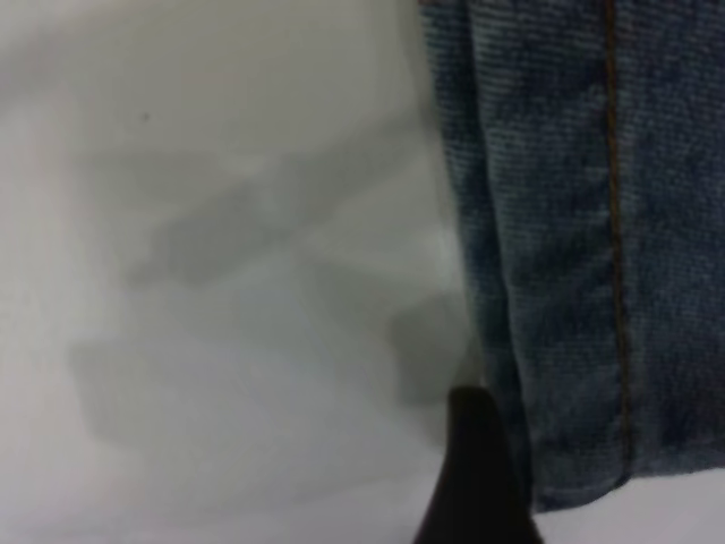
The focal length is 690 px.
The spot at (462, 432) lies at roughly 108 millimetres from the camera.
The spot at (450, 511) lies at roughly 87 millimetres from the camera.
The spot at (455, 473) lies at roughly 97 millimetres from the camera.
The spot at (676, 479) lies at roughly 133 millimetres from the camera.
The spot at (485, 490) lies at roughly 92 millimetres from the camera.
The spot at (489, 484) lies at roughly 93 millimetres from the camera.
